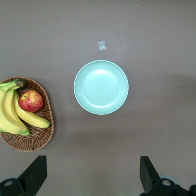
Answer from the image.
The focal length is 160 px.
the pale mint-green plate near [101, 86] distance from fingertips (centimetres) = 44.0
